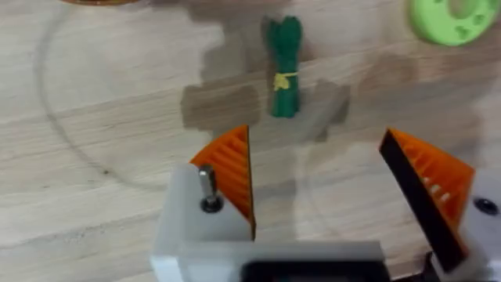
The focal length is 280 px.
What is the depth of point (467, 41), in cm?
32.8
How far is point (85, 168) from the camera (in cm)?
30.1
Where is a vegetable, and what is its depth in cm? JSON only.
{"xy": [282, 66], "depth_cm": 28.6}
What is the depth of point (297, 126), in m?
0.323
